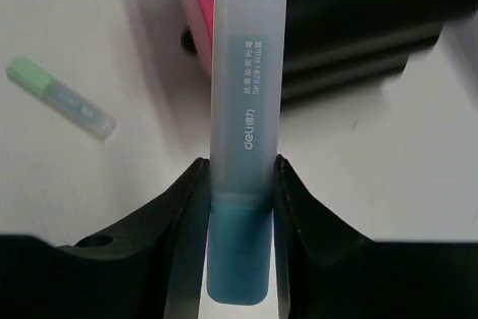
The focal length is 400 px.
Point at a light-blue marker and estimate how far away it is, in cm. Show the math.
Pixel: (250, 3)
Edge pixels: (211, 138), (276, 141)
Apparent span = √((276 - 211)² + (141 - 138)²) = 65 px
Actual span ≈ 2.2 cm
Distance from the camera = focal length · actual span / apparent span = 400 · 2.2 / 65 = 13.5 cm
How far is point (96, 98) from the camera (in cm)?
40.3
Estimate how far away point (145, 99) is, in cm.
41.4
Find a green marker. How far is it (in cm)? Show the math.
Pixel: (25, 72)
Edge pixels: (10, 62), (111, 133)
Apparent span = √((111 - 10)² + (133 - 62)²) = 123 px
Actual span ≈ 11.7 cm
Distance from the camera = focal length · actual span / apparent span = 400 · 11.7 / 123 = 38.0 cm
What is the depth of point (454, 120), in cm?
48.7
